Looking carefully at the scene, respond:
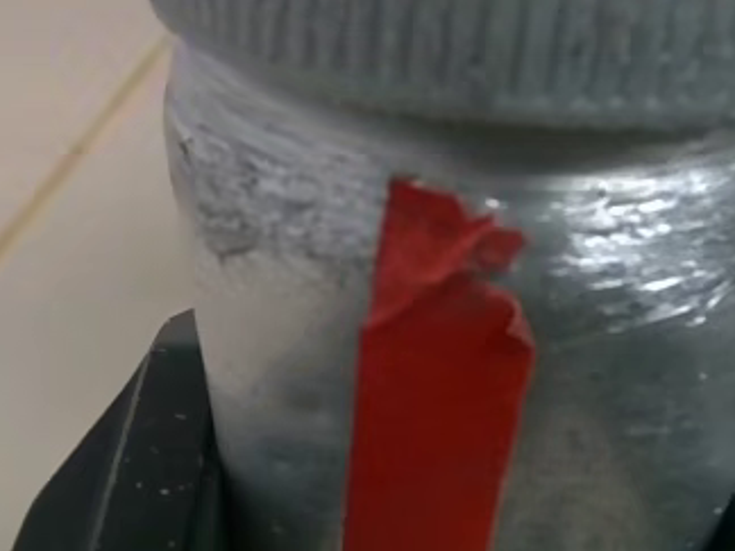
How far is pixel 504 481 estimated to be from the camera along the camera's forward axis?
0.057 metres

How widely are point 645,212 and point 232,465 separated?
3.4 cm

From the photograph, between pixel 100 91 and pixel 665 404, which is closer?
pixel 665 404

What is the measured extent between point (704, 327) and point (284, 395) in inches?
1.06

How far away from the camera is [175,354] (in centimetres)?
7.4

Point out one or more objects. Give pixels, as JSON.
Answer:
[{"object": "jar", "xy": [500, 332]}]

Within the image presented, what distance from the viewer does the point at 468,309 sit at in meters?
0.053

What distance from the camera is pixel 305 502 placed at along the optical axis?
6.1 cm

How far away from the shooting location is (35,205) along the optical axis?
37.6cm

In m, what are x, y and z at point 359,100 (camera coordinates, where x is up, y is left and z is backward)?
(0.010, 0.000, -0.052)

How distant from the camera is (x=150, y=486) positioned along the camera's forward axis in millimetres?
63

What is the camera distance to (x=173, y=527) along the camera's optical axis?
2.36 inches

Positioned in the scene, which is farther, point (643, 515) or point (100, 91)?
point (100, 91)

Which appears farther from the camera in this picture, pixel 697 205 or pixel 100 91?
pixel 100 91

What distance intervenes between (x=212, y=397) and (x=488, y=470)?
0.021 m

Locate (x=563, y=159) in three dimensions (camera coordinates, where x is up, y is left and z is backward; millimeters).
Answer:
(7, -11, -52)

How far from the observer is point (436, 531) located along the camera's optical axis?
0.058 meters

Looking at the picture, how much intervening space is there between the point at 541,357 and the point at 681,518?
1.8 centimetres
